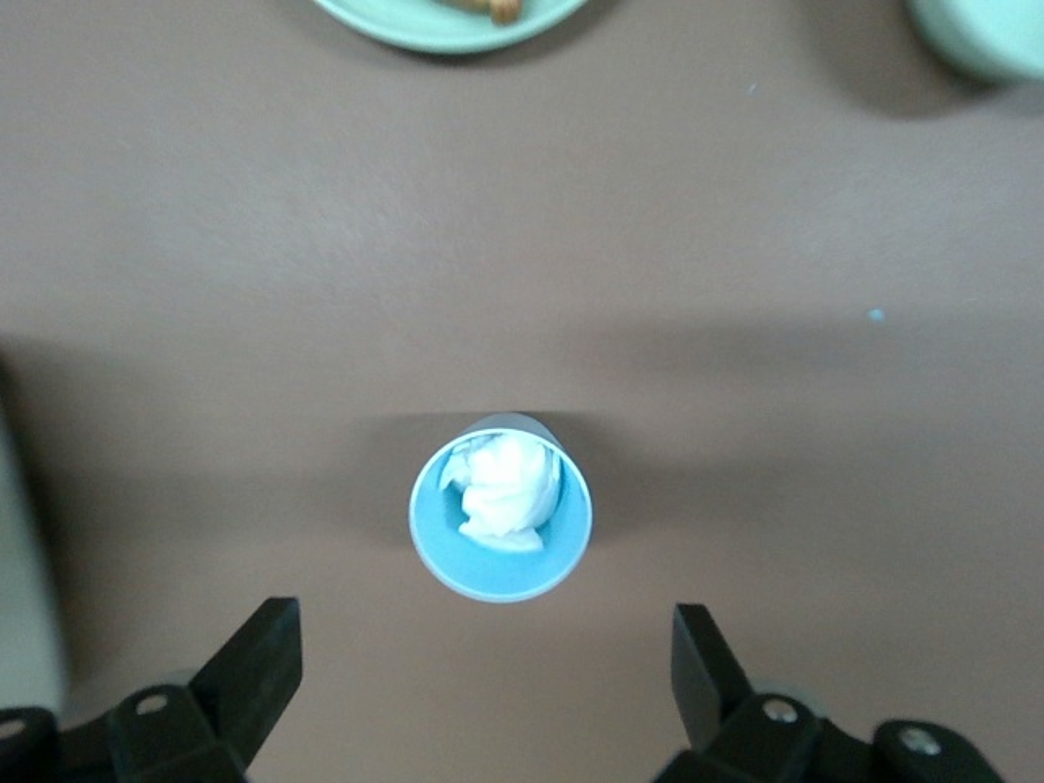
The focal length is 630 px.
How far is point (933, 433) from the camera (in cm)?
34.1
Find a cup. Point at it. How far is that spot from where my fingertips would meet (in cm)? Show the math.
Where the fingertips would meet: at (487, 637), depth: about 16.4 cm
Cup: at (483, 575), depth: about 28.9 cm
Ahead = object depth - fingertip depth = 28.9 - 16.4 = 12.5 cm
Right of the fingertips: about -1.0 cm
Down from the fingertips: about 1.9 cm
Total distance = sqrt(ahead^2 + right^2 + down^2) = sqrt(12.5^2 + (-1.0)^2 + 1.9^2) = 12.7 cm
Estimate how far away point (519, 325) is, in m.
0.33
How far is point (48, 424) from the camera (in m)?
0.35
